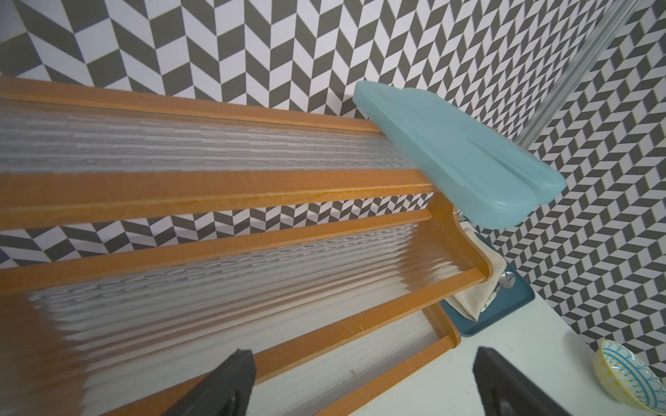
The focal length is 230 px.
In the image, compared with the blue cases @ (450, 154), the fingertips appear lower.
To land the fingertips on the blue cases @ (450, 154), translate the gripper 8.1 cm to the right, 4.7 cm up and 12.8 cm forward.
